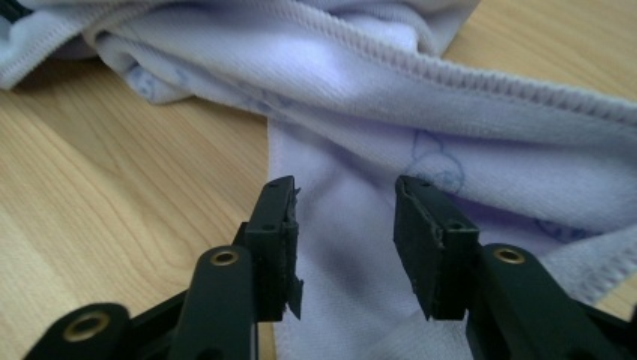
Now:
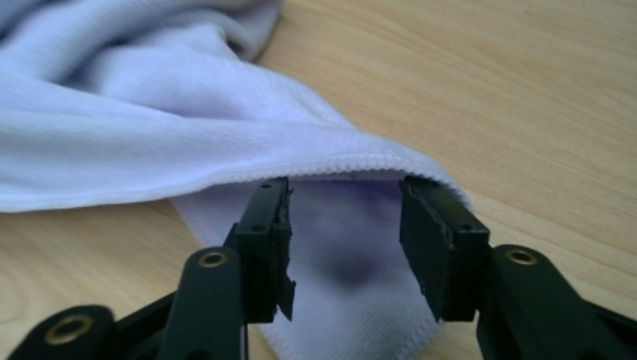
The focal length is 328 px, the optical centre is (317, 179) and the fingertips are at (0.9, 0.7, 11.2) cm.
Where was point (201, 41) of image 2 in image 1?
[398, 39]
